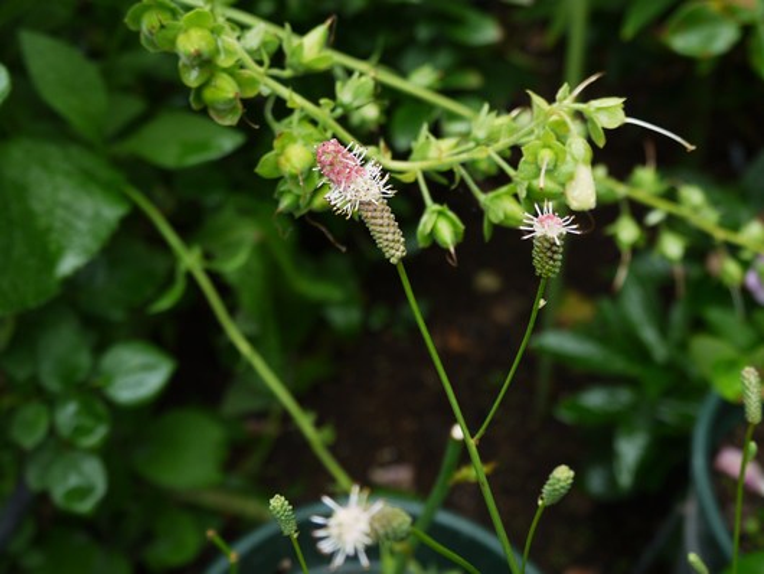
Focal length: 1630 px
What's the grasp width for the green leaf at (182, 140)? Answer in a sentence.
My estimate is 2.7 cm.
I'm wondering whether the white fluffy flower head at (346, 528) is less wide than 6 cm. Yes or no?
Yes.
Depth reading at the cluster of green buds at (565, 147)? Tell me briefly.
Maybe 55.3 cm.
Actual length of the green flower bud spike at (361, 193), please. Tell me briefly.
4.4 cm.
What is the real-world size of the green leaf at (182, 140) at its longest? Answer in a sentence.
My estimate is 6.3 cm.
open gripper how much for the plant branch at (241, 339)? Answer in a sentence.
It measures about 0.6 cm.
